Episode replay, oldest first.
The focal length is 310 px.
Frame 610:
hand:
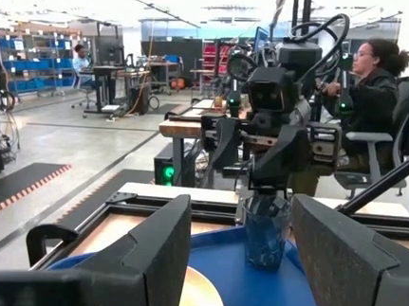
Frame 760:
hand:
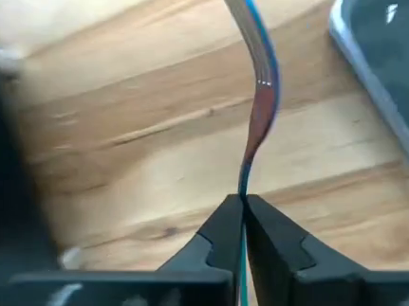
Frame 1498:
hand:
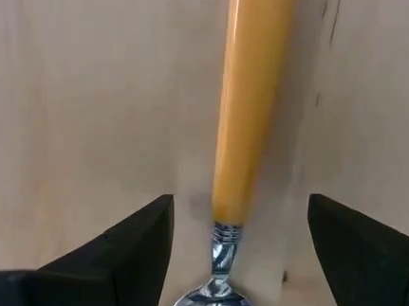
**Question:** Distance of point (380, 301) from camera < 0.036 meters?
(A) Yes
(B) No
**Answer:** B

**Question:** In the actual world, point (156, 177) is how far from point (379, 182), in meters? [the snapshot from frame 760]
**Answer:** 0.1 meters.

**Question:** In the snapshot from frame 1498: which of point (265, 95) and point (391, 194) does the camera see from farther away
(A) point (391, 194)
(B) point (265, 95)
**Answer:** A

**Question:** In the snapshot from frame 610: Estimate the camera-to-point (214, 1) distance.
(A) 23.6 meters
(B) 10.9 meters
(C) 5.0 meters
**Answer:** C

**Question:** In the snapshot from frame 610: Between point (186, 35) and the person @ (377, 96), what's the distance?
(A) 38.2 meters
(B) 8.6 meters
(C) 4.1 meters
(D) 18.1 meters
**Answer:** C

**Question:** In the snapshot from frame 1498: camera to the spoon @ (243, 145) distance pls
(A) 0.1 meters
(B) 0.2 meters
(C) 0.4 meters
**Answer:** A

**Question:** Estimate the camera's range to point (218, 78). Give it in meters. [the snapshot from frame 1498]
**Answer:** 0.1 meters.

